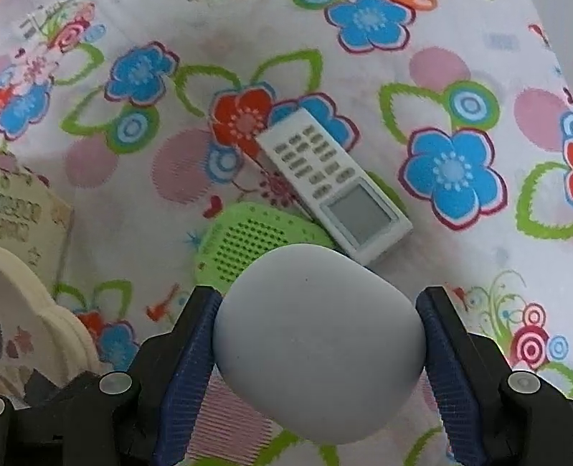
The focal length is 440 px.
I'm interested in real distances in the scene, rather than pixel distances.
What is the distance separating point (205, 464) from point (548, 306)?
243mm

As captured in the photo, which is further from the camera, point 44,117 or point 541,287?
point 44,117

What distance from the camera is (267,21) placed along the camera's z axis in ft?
1.263

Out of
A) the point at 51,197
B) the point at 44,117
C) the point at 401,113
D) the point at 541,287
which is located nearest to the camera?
the point at 541,287

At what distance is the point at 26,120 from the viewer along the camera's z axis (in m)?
0.377

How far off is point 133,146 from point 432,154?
0.238 m

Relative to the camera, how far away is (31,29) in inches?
17.23

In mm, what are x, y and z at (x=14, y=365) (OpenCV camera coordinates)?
(-90, 46, 121)

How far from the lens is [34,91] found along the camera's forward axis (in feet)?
1.283

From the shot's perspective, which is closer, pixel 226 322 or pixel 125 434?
pixel 125 434

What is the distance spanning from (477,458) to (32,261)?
0.293 m

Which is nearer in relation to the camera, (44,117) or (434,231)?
(434,231)

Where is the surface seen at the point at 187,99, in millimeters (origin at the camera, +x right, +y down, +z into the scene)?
(-84, -109, 350)

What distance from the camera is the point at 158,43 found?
0.388 meters

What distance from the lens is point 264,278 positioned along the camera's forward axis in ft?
0.366

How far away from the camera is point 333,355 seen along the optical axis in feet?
0.342

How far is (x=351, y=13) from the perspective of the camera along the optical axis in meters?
0.377

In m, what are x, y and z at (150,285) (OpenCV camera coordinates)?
(-0.094, 0.037, 0.296)

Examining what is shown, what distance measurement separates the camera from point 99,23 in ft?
1.377

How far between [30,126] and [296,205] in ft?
0.920

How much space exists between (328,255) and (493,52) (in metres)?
0.331

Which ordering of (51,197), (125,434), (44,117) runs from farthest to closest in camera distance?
(44,117) → (51,197) → (125,434)

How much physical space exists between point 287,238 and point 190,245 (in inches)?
2.73
